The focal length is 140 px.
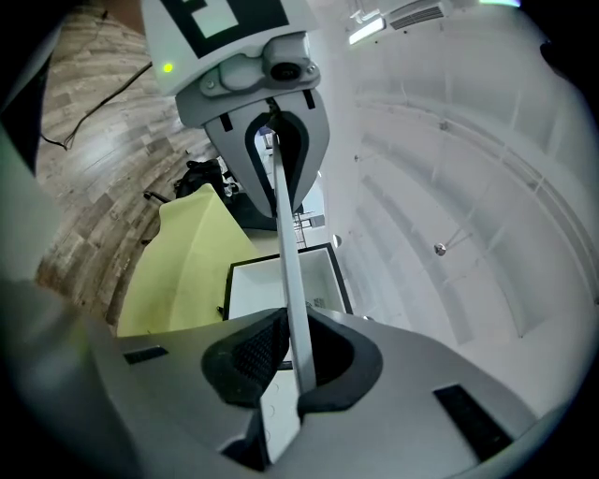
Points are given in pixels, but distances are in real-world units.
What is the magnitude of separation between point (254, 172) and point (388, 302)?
14.824ft

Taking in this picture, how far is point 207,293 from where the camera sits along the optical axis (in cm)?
44.6

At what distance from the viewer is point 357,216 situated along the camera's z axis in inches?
172.78

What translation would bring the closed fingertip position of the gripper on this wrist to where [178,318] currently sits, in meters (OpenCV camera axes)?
(-0.332, 0.177, 0.191)

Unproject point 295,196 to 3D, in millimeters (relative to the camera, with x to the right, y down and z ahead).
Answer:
(-3, -39, 134)

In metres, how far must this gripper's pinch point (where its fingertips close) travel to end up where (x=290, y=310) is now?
0.026

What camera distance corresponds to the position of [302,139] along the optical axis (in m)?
0.106

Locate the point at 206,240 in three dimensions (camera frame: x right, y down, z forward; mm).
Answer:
(-372, 13, 517)

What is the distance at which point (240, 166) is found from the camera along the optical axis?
103 millimetres

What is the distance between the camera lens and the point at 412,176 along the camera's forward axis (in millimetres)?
2186

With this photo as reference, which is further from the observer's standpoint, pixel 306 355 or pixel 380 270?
pixel 380 270

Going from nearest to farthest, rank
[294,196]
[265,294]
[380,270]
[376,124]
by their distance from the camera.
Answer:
1. [294,196]
2. [265,294]
3. [376,124]
4. [380,270]

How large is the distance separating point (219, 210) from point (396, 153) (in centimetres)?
342.6

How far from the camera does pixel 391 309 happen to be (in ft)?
10.496

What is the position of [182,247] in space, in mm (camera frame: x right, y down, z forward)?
(-427, 36, 436)

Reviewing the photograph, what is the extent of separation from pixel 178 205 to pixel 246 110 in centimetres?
81.8

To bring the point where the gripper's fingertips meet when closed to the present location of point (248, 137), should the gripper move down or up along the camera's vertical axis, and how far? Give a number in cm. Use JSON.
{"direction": "up", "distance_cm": 13.1}

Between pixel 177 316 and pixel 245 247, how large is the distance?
59.3cm

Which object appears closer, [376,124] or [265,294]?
[265,294]

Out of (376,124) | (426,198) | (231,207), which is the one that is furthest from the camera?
(376,124)

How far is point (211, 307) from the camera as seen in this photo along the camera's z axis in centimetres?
44.2

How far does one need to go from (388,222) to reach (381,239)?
23.66 inches

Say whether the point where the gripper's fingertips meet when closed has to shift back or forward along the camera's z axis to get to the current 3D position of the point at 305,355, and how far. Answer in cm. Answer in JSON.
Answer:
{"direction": "back", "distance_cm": 4.2}

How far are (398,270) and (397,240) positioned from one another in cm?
80.3

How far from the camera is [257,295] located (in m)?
0.709

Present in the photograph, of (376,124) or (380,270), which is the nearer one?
(376,124)

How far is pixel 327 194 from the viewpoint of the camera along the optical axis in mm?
4507
